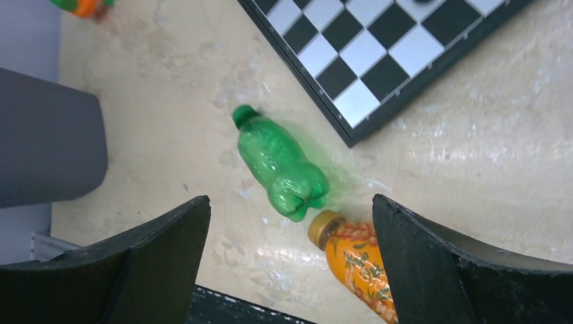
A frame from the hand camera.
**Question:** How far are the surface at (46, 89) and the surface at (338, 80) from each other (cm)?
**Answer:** 49.6 cm

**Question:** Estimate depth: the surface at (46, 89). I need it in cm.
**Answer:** 48.6 cm

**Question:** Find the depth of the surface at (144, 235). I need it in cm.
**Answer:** 9.2 cm

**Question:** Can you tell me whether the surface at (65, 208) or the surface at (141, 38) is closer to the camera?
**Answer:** The surface at (141, 38)

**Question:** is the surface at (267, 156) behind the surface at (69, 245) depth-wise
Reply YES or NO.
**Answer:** NO

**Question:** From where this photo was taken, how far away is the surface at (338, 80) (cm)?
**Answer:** 30.5 cm

